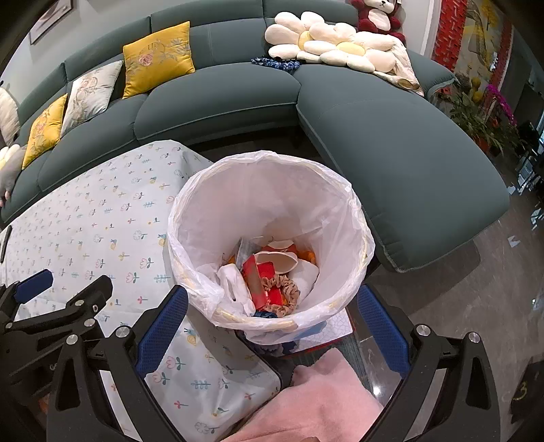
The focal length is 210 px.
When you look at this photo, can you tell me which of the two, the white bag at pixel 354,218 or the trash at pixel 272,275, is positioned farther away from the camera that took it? the trash
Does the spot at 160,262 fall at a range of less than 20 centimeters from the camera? no
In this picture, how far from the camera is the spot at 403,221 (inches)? 14.9 inches
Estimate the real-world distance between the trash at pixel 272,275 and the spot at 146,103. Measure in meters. 0.908 meters
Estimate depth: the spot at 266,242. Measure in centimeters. 45.6 centimeters
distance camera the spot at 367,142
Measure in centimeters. 47.0 centimeters
